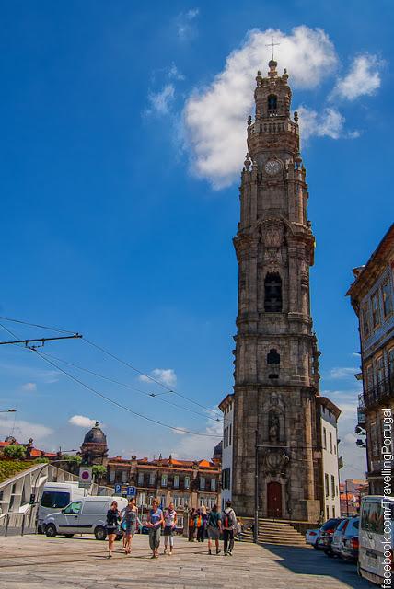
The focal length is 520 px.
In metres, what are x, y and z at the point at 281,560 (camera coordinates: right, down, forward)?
(3.43, 10.82, 21.36)

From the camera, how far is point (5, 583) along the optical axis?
10281mm

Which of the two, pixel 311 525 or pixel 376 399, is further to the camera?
pixel 311 525

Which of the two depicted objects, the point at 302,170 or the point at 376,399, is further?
the point at 302,170

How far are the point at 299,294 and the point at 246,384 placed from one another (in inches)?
386

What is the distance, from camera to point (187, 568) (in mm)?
14758

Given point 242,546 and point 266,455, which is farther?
point 266,455

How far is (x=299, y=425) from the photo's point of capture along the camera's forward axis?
4416cm

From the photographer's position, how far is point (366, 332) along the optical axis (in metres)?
32.0

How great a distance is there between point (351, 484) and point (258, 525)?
19397 mm

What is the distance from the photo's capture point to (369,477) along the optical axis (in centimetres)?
2859

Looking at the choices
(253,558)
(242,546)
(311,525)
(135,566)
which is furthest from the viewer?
(311,525)

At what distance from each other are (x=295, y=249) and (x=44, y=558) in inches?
1532

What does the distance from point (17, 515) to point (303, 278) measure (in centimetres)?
3175

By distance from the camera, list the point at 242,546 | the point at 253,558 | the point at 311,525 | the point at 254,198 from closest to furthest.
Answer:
the point at 253,558 → the point at 242,546 → the point at 311,525 → the point at 254,198

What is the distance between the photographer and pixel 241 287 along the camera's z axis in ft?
164

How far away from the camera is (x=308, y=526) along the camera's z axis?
1574 inches

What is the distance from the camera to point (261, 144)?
55.1 meters

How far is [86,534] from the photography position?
27.7 metres

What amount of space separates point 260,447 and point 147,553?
85.1ft

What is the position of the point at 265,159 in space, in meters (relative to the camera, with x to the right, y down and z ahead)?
(7.14, -14.04, 54.59)

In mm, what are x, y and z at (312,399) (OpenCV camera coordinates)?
(10109, 9223, 45875)

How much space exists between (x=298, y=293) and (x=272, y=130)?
61.3 feet
